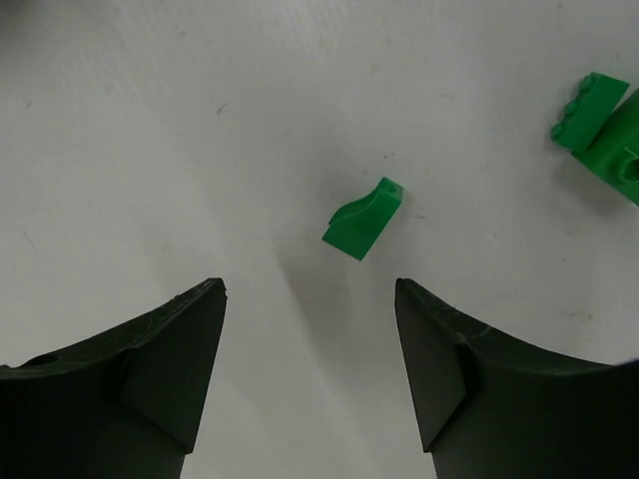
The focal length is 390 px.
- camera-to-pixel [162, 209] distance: 18.8 cm
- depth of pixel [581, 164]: 14.0 cm
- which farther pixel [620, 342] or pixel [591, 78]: Pixel [620, 342]
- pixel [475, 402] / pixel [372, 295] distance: 11.6 cm
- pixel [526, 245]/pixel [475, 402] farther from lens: Pixel [526, 245]
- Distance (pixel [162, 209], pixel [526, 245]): 16.4 cm
